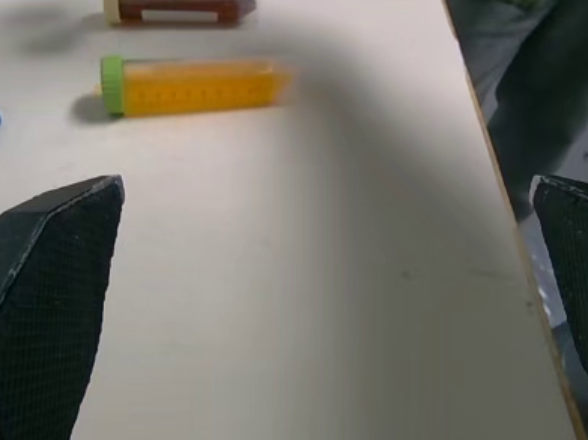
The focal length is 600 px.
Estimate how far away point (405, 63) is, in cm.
41.4
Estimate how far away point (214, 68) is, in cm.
34.8
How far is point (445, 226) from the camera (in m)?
0.28
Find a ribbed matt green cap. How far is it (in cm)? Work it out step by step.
Position in the image: (113, 66)
Edges: (112, 56), (112, 114)
Apparent size = 114 - 56 = 58 px
Real size ≈ 3.3 cm
Distance = focal length * real size / apparent size = 600 * 3.3 / 58 = 34.1 cm
